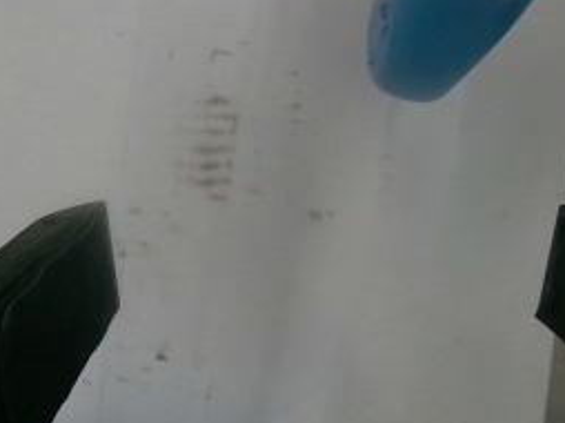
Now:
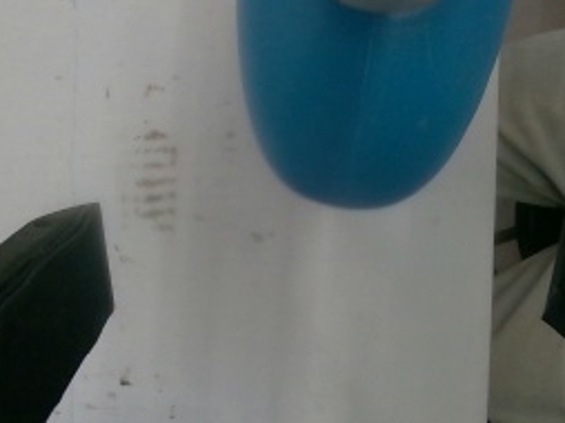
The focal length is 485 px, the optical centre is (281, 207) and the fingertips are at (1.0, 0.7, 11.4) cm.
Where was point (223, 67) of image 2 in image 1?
[295, 36]
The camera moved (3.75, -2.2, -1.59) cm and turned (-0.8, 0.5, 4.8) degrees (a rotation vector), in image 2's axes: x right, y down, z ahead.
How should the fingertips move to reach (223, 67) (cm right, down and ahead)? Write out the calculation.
Same point in image 1: (295, 36)
Lens distortion: small
With the camera's turn undone = (295, 36) rotated by (0.8, -0.5, -4.8) degrees = (276, 28)
Shift in x = 276 − 223 = 53 px
Pixels from centre = 276 − 281 = -5 px
Depth = (focal length × move right − pixels from centre × move ahead) ÷ shift = (485 × 3.75 − (-5) × (-1.59)) ÷ 53 = (1818.75 − 7.95) ÷ 53 = 1810.8 ÷ 53 = 34.2 cm
Right of the camera = (x − centre x) × depth ÷ focal length = (223 − 281) × 34.2 ÷ 485 = -4.1 cm
Down from the camera = (y − centre y) × depth ÷ focal length = (67 − 207) × 34.2 ÷ 485 = -9.9 cm
Offset = (right, down, depth) − fingertips = (-4.1, -9.9, 34.2) − (1.0, 0.7, 11.4) = (-5.1, -10.6, 22.8) cm
Between the fingers? no
